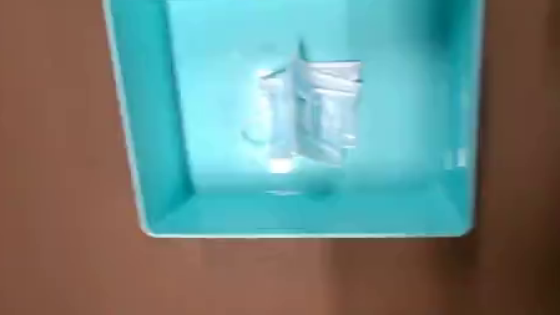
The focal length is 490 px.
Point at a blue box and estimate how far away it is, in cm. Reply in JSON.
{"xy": [193, 40], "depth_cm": 52.0}
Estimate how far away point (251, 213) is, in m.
0.523
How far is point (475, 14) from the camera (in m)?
0.397
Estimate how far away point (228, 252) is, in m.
0.596
